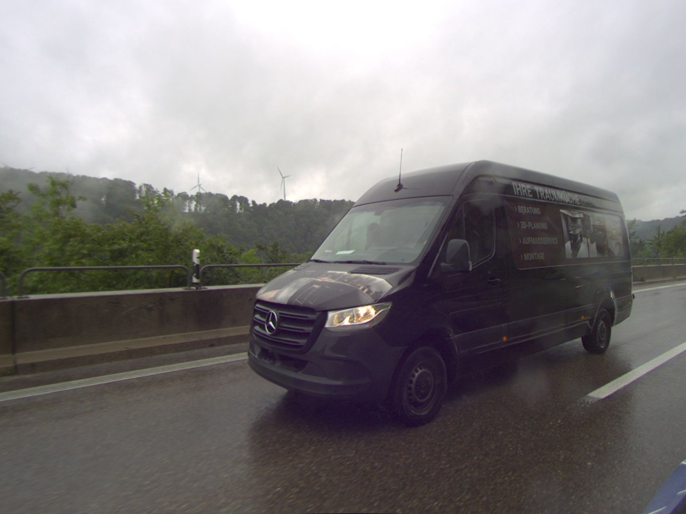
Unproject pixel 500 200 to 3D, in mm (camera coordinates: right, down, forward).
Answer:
(1766, -610, 4716)

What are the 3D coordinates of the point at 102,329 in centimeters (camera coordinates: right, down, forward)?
(-357, 104, 644)

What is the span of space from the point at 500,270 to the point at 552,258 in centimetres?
140

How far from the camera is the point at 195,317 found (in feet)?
24.0

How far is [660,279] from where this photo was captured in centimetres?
2156

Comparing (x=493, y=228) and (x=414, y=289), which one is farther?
(x=493, y=228)

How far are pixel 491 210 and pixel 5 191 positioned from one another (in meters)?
14.5

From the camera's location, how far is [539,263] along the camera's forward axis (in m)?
5.09

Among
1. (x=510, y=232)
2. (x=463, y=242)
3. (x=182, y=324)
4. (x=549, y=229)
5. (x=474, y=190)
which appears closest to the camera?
(x=463, y=242)

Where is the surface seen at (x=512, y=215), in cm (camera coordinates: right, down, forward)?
(187, -44, 463)

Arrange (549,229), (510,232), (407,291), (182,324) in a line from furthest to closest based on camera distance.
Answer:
(182,324) > (549,229) > (510,232) > (407,291)

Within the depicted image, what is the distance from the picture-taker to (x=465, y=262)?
3996 mm

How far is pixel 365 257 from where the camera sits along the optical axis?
449cm

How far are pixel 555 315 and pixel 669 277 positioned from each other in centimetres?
2318

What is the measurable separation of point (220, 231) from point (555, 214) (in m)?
13.0

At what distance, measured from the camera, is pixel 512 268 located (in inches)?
183

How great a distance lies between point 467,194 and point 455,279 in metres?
0.88

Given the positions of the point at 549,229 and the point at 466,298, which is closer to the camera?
the point at 466,298

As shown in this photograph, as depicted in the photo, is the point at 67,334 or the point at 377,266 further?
the point at 67,334

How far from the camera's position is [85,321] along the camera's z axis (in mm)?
6273

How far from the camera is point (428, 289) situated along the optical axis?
12.7ft

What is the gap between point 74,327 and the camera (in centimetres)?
621

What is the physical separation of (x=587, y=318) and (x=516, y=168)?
8.14 ft
